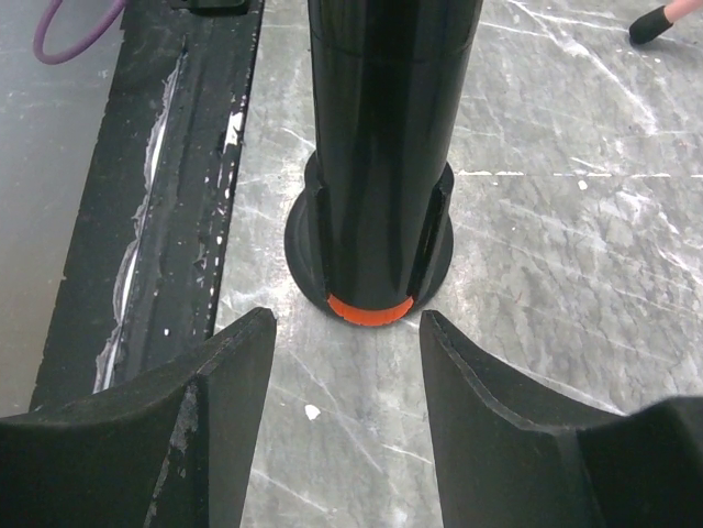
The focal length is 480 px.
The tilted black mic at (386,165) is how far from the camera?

17.7 cm, roughly.

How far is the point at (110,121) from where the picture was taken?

Estimated at 39.1 cm.

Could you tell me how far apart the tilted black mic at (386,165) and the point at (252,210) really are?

My estimate is 19.9 cm.

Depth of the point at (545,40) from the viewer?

37.9 cm.

